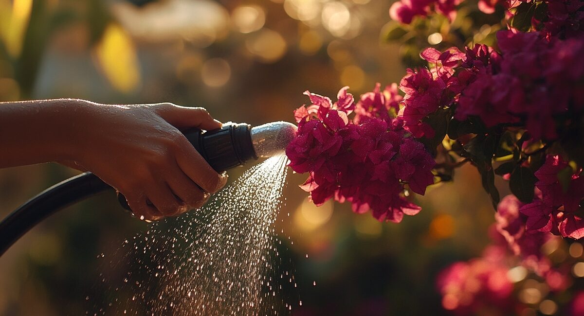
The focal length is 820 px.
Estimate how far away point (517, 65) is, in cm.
56.1
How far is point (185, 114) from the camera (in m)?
0.666
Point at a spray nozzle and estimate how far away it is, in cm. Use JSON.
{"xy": [237, 144], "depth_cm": 64.7}
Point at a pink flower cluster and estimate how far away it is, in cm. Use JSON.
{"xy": [359, 153], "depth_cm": 62.9}
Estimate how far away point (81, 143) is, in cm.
63.3
